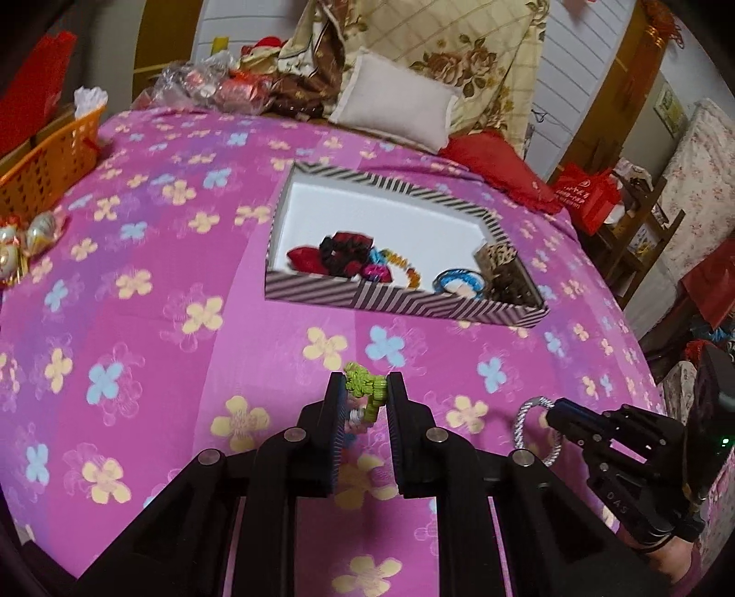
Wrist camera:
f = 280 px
Question: How far into the scene is the spot at pixel (427, 226), counting from the camera? [inches]
Answer: approx. 15.6 inches

Question: Is the gap between the camera and the spot at pixel (492, 443) smaller than 5 inches? (yes/no)
Answer: no

Question: Any idea how far the spot at pixel (368, 535) is from the spot at pixel (492, 443)? [inches]
Answer: approx. 5.2 inches

